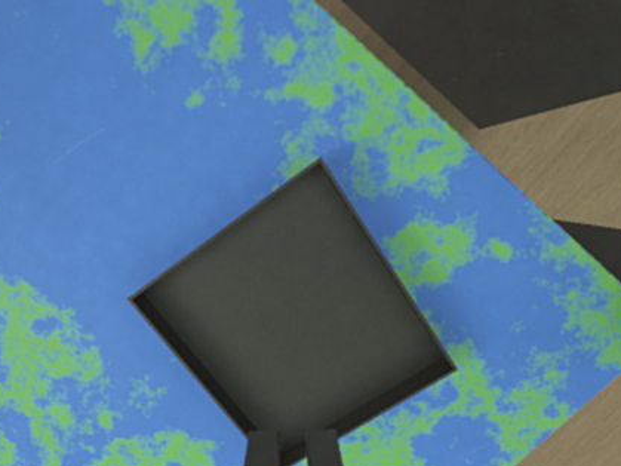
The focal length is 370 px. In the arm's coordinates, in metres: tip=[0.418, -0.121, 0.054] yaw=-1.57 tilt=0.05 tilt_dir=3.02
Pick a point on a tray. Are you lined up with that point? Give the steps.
Tray: at (295, 318)
Going straight down, the gripper lands at: (290, 311)
Gap right in the image ~ 0.004 m
Gap up in the image ~ -0.006 m
Image right, in the arm's axes = (cos(yaw), sin(yaw)) = (cos(-1.57), sin(-1.57)) = (0.001, -1.000)
Image up, in the arm's axes = (-sin(yaw), cos(yaw)) = (1.000, 0.001)
Move = gap right * image right + gap up * image up = 0.004 * (0.001, -1.000) + (-0.006) * (1.000, 0.001) = (-0.006, -0.004) m
New position = tip + move = (0.418, -0.121) + (-0.006, -0.004) = (0.412, -0.125) m
Length of the move = sqrt((-0.006)**2 + (-0.004)**2) = 0.007 m
Lined up (within 0.02 m)? 0.007 < 0.02, so yes
